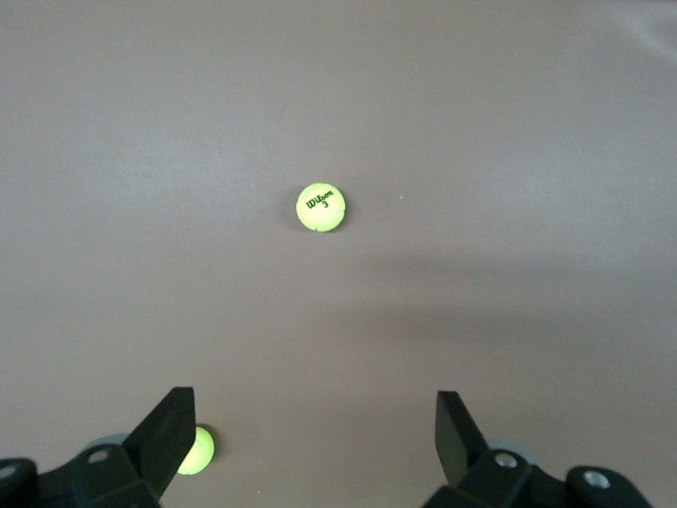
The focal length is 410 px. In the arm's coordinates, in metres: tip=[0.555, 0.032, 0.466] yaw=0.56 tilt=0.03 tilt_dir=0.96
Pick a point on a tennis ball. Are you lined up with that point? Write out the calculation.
Tennis ball: at (321, 205)
Where the gripper would land: (326, 276)
Gap right in the picture: about -0.004 m
Gap up in the picture: about 0.104 m
Picture right, in the arm's axes = (cos(yaw), sin(yaw)) = (cos(0.56), sin(0.56)) = (0.847, 0.531)
Picture up, in the arm's axes = (-sin(yaw), cos(yaw)) = (-0.531, 0.847)
Move = gap right * picture right + gap up * picture up = -0.004 * (0.847, 0.531) + 0.104 * (-0.531, 0.847) = (-0.059, 0.086) m
Goal = tip + move = (0.555, 0.032) + (-0.059, 0.086) = (0.496, 0.118) m
Length of the move = sqrt((-0.059)^2 + 0.086^2) = 0.104 m
Lined up (within 0.02 m)? 0.104 >= 0.02, so no
